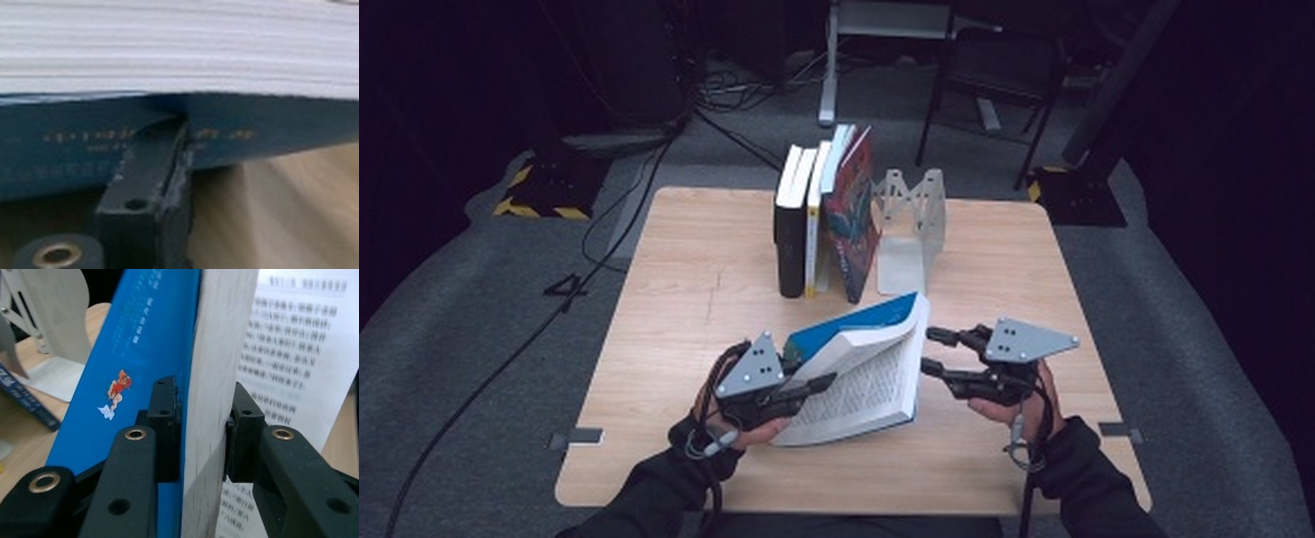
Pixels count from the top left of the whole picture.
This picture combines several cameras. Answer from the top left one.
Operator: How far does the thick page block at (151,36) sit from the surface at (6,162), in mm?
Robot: It comes to 73 millimetres.
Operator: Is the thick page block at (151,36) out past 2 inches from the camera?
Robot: Yes
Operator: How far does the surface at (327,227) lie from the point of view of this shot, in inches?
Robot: 11.4 inches from the camera.
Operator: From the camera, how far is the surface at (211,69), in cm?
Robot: 10.2 centimetres or so.
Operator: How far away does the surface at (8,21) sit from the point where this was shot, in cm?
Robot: 8.9 centimetres.
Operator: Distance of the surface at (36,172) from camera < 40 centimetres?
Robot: Yes
